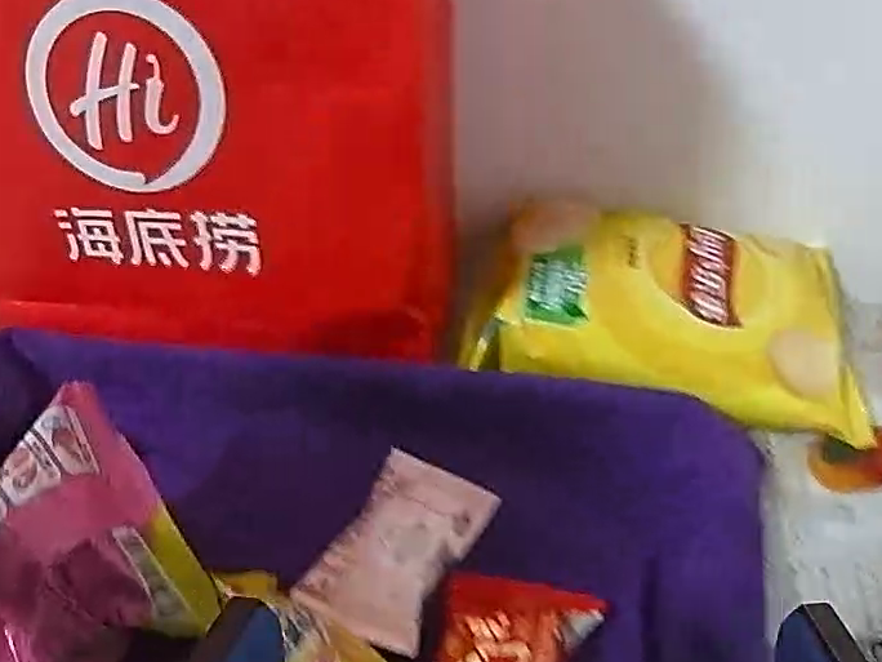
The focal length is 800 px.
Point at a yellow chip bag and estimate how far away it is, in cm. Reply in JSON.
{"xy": [684, 314], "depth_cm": 34.6}
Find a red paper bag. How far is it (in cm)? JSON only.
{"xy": [181, 69], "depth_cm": 23.1}
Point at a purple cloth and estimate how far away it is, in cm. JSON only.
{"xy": [593, 481], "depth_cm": 31.2}
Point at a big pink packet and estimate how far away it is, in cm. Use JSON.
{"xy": [78, 559], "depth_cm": 21.6}
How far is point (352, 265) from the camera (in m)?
0.288
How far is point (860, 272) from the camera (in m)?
0.426
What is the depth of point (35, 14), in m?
0.211
